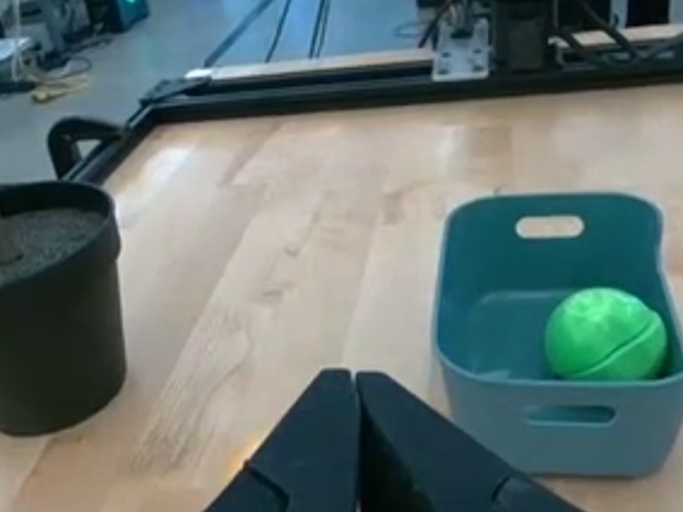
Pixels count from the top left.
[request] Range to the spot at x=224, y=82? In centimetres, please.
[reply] 83.1
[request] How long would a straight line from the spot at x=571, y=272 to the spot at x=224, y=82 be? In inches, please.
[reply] 20.2
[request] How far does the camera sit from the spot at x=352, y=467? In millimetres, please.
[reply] 77
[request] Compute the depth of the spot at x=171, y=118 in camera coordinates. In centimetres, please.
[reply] 78.4
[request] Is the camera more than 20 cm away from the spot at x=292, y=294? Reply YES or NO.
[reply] YES
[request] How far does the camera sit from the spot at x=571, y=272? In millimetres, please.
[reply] 428
